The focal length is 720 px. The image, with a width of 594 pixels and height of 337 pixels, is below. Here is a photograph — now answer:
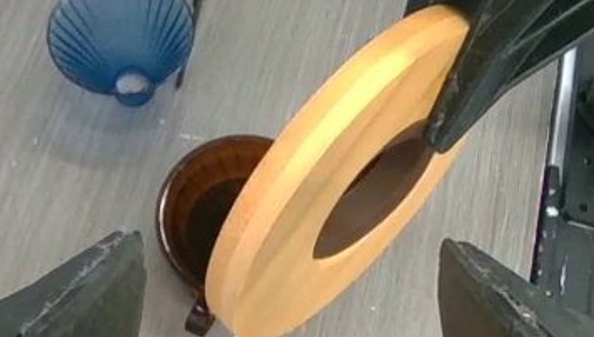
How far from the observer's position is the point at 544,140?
0.569 meters

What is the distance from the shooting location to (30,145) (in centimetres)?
51.9

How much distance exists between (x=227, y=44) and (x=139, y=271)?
0.437 meters

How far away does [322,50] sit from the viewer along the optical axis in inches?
22.68

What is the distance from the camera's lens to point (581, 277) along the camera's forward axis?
0.528m

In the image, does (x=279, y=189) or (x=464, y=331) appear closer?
(x=464, y=331)

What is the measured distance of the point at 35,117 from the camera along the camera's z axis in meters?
0.527

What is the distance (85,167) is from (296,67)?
17.7cm

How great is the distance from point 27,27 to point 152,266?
0.702 feet

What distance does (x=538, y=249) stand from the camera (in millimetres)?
537

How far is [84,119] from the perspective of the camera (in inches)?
20.93

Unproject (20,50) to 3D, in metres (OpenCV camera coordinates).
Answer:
(-0.209, -0.089, 0.545)

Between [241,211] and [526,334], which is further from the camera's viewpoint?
[241,211]

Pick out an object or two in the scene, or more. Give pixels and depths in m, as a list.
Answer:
- blue ribbed dripper (120, 37): 0.523 m

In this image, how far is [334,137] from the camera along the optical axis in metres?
0.169

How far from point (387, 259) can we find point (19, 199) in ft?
0.864

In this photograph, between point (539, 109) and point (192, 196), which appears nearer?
point (192, 196)

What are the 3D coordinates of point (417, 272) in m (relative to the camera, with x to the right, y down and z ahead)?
(0.087, 0.075, 0.518)
